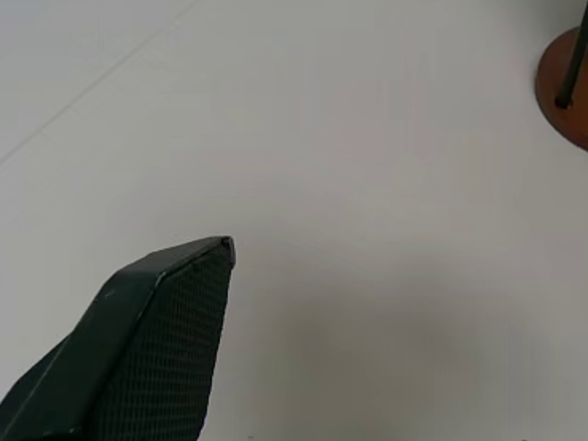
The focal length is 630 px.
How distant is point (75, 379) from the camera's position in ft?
0.216

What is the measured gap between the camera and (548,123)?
311 millimetres

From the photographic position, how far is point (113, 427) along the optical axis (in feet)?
0.215

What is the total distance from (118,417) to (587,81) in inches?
12.37

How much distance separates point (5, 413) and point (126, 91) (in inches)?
12.57

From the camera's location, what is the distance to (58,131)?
354 mm

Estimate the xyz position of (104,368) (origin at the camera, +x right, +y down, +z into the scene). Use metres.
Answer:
(-0.019, 0.015, 0.066)

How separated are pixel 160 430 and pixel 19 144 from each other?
1.026 feet

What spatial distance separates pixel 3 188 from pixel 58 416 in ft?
0.992

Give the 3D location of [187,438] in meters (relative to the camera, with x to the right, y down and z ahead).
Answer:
(-0.014, 0.028, 0.084)

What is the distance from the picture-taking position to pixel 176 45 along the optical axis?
0.381m

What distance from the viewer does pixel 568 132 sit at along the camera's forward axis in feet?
0.985

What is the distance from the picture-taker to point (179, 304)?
0.270 ft

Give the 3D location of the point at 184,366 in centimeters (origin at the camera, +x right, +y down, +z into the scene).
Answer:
(-1.4, 1.9, 8.3)

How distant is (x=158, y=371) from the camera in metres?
0.075

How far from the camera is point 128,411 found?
6.8 centimetres
